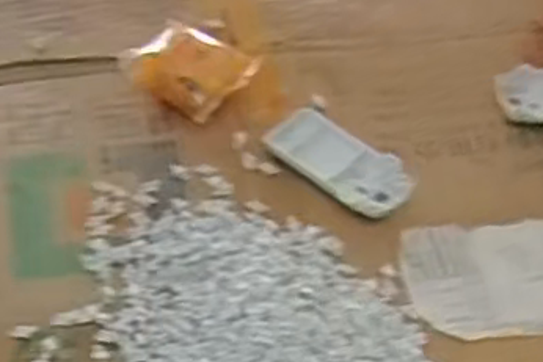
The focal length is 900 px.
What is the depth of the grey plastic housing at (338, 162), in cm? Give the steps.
Endpoints: (276, 125), (406, 201)
Actual size ≈ 10.0 cm
Size in the image = √((406 - 276)² + (201 - 125)²) = 151 px
Depth = focal length × actual size / size in the image = 900 × 10.0 / 151 = 59.6 cm
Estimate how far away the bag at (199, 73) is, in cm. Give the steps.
Endpoints: (128, 50), (225, 102)
Actual size ≈ 7.6 cm
Size in the image = √((225 - 128)² + (102 - 50)²) = 110 px
Depth = focal length × actual size / size in the image = 900 × 7.6 / 110 = 62.2 cm
